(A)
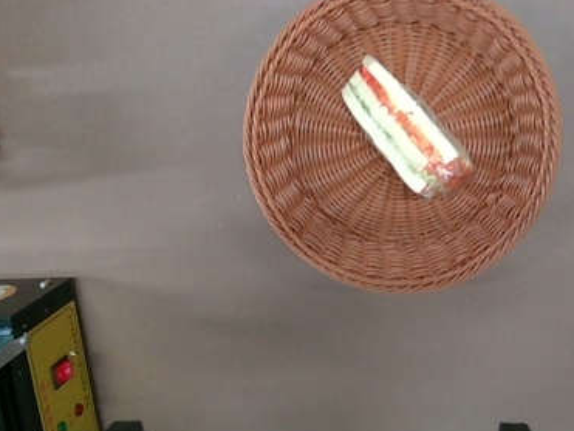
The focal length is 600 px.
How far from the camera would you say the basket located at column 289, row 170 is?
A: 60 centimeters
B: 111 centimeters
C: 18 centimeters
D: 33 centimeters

A

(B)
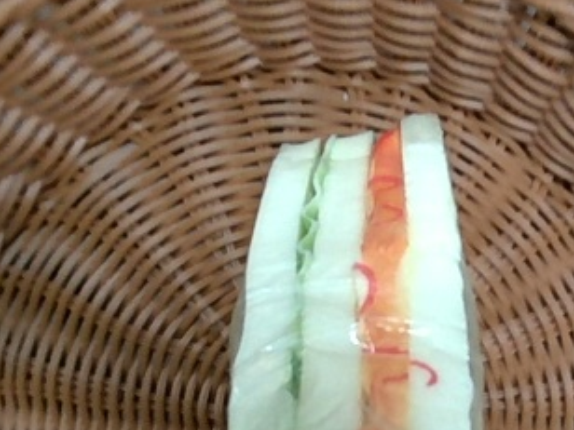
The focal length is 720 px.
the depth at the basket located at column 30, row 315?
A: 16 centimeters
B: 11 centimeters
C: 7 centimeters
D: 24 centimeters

D

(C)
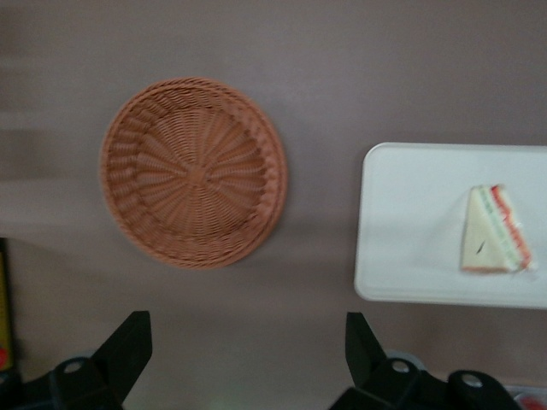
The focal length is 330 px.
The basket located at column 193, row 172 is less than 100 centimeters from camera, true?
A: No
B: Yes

B

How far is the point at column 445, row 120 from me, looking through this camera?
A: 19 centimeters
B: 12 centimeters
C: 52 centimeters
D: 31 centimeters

C

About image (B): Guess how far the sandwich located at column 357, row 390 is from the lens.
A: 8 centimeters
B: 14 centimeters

B

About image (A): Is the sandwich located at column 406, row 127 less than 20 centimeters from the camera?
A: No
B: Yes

A

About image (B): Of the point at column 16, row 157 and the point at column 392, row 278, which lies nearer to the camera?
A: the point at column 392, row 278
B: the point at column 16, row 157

A

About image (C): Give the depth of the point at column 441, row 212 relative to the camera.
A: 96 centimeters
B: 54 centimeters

B

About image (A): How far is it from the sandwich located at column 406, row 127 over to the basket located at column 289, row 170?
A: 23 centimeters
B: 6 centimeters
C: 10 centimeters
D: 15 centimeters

D

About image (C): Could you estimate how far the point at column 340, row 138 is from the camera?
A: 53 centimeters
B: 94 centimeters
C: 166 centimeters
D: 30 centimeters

A

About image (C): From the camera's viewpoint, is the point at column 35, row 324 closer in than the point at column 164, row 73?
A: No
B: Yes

A

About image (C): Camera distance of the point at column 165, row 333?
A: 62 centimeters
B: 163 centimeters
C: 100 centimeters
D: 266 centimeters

A

